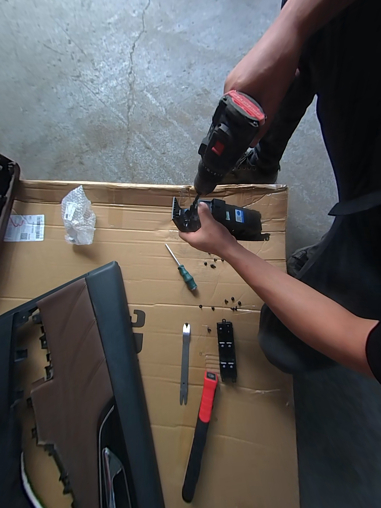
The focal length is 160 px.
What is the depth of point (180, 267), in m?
0.57
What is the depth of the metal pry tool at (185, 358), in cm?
54.4
